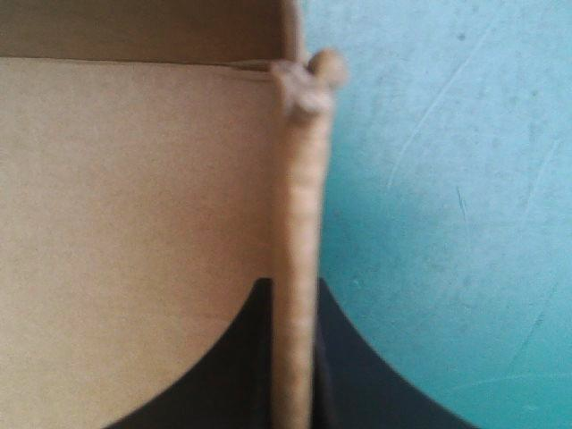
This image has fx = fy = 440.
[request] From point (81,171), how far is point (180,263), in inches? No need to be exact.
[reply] around 2 in
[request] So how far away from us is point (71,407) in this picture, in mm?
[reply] around 180 mm
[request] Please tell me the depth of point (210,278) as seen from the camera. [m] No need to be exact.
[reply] around 0.17 m
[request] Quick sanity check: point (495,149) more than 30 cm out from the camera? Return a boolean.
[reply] false
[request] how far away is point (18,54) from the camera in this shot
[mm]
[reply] around 153 mm
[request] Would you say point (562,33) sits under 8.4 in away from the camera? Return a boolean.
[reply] true
